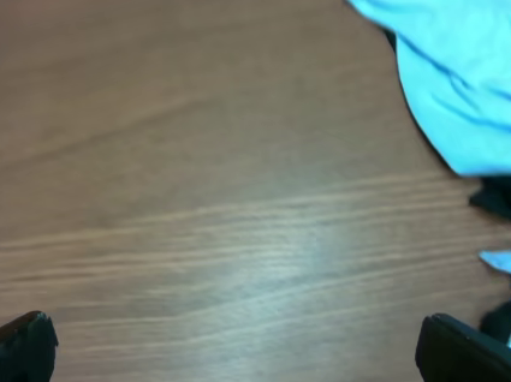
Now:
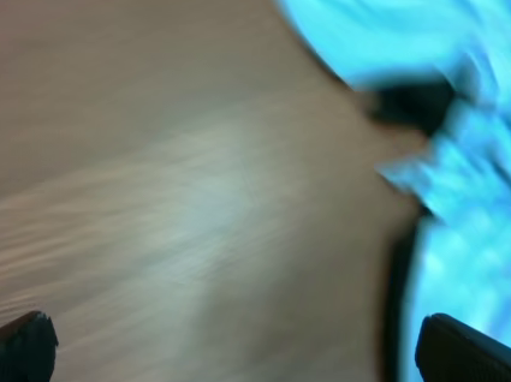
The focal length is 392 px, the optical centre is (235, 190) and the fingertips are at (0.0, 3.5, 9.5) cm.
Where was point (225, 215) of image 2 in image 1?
[308, 273]
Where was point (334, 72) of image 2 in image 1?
[450, 167]
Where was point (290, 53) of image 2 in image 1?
[413, 148]
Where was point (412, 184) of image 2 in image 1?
[509, 269]
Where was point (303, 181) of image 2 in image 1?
[397, 256]
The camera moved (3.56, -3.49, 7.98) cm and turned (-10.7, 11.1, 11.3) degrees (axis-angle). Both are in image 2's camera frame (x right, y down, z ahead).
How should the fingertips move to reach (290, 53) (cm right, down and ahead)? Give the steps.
Match in image 1: (413, 148)
Lens distortion: small, but the parallax is too slight for a reliable depth
Depth ≈ 29.6 cm
Right of the camera = (x - centre x) × depth / focal length = (290 - 235) × 29.6 / 392 = 4.2 cm
Down from the camera = (y - centre y) × depth / focal length = (53 - 190) × 29.6 / 392 = -10.3 cm
Offset = (right, down, depth) - fingertips = (4.2, -10.3, 29.6) - (0.0, 3.5, 9.5) = (4.2, -13.8, 20.1) cm
Is that point where the fingertips would close? no
